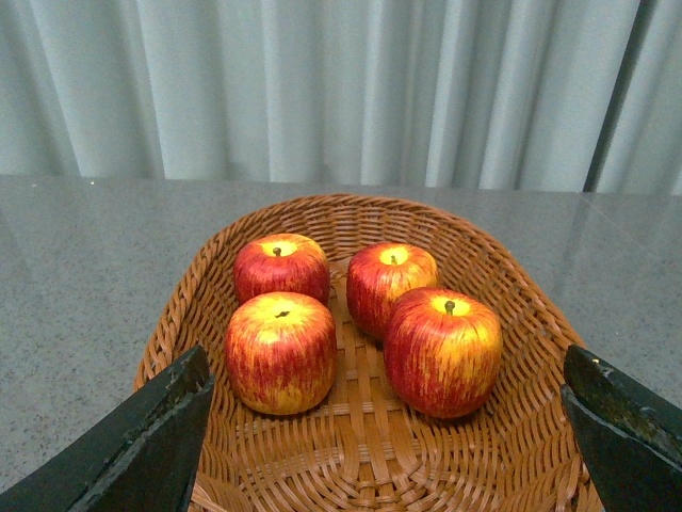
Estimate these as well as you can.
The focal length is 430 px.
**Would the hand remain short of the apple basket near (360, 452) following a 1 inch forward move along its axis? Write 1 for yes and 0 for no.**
1

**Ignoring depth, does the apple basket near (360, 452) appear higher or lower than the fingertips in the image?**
lower

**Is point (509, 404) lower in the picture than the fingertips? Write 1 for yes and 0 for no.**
1

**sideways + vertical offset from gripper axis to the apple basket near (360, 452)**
0.2 cm to the right and 14.1 cm down

